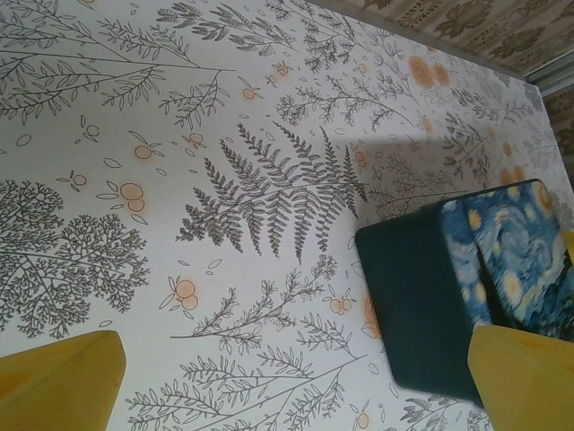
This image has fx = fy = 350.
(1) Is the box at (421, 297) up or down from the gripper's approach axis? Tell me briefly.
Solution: The gripper should go down.
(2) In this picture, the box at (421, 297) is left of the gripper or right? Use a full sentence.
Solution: To grasp the box at (421, 297), the jaws have to slide right.
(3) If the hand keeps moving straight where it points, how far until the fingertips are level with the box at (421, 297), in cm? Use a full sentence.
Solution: The approach-axis offset between the TCP and the box at (421, 297) is 10.9 cm.
